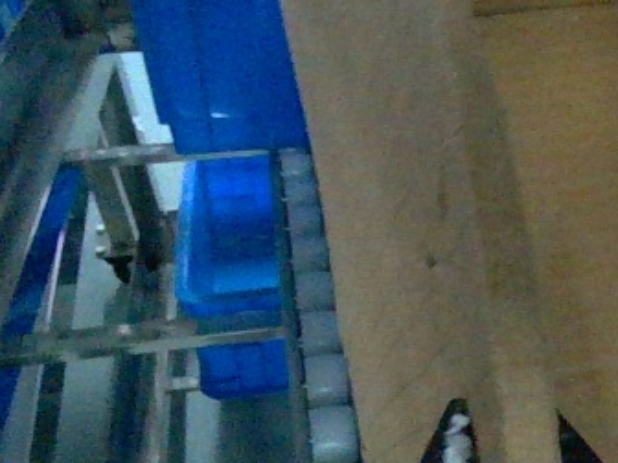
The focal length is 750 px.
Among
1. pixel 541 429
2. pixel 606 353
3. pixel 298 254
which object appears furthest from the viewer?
pixel 298 254

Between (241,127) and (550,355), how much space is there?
36.1 cm

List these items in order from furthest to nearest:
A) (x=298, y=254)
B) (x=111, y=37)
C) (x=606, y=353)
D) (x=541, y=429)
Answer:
(x=111, y=37) → (x=298, y=254) → (x=606, y=353) → (x=541, y=429)

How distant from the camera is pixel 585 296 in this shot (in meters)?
0.261

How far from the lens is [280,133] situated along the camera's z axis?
0.572 metres

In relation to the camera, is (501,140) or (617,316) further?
(617,316)

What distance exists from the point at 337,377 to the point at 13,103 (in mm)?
385

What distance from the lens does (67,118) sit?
2.207 ft

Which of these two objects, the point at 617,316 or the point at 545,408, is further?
the point at 617,316

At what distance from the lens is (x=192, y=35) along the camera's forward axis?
1.689 ft

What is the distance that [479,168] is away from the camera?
0.075 metres

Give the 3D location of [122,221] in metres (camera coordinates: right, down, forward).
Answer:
(-0.234, -0.013, 0.998)

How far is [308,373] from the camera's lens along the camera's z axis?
396 mm

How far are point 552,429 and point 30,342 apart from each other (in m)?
0.462

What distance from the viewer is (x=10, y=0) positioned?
2.488ft

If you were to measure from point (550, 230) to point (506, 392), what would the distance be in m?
0.215

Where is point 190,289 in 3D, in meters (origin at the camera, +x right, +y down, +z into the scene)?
(-0.125, 0.063, 0.831)

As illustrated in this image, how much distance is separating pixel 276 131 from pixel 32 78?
23.6 cm

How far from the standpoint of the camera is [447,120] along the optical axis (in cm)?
8.0

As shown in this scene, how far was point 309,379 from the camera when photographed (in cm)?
39.3

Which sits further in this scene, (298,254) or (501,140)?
(298,254)

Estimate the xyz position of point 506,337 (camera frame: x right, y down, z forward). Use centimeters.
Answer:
(2.0, 1.1, 7.2)

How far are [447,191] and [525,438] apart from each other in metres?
0.029
